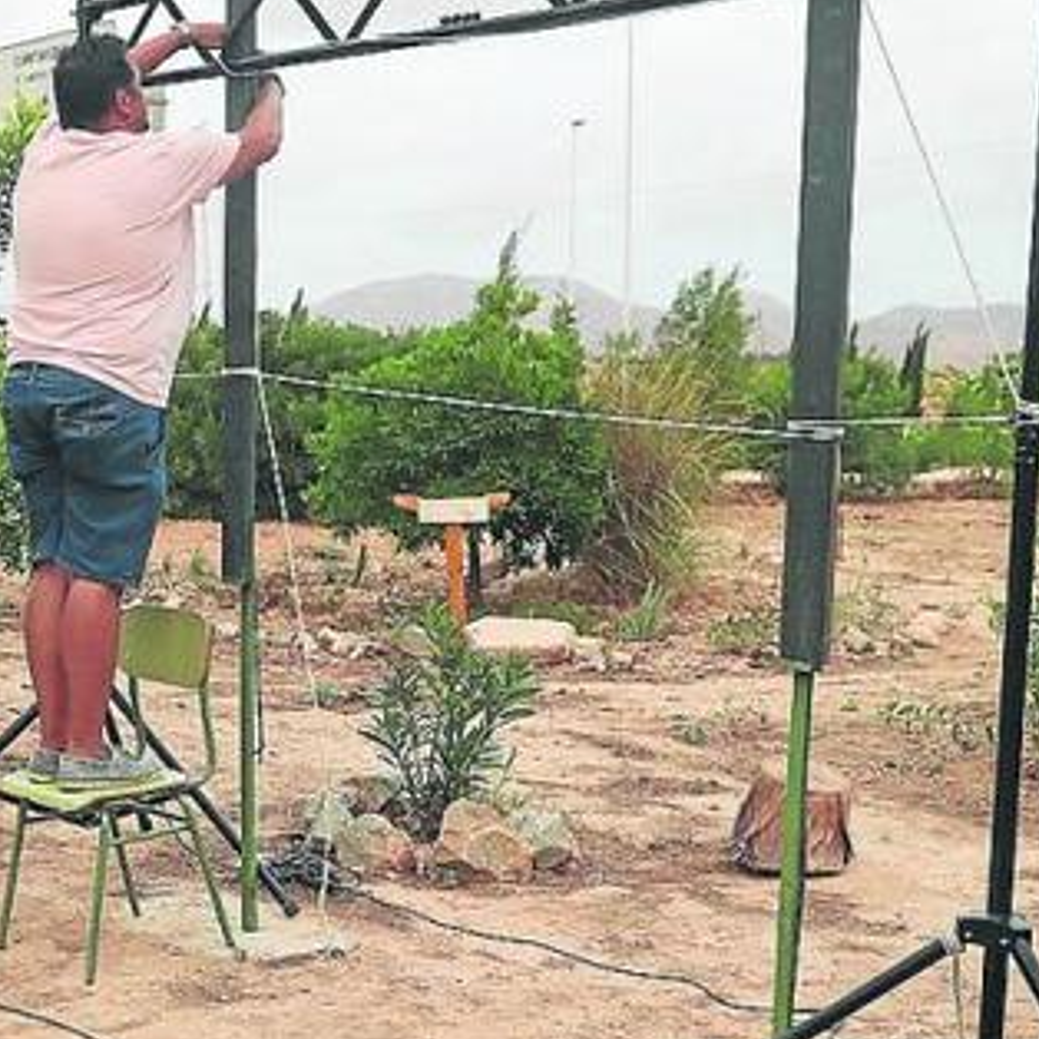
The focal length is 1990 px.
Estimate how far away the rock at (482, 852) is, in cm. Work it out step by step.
Edges: (442, 841), (534, 859)
Real size ≈ 30.0 cm
Apparent size = √((534 − 442)² + (859 − 841)²) = 94 px
Depth = focal length × real size ÷ apparent size = 1990 × 30.0 ÷ 94 = 635.1 cm
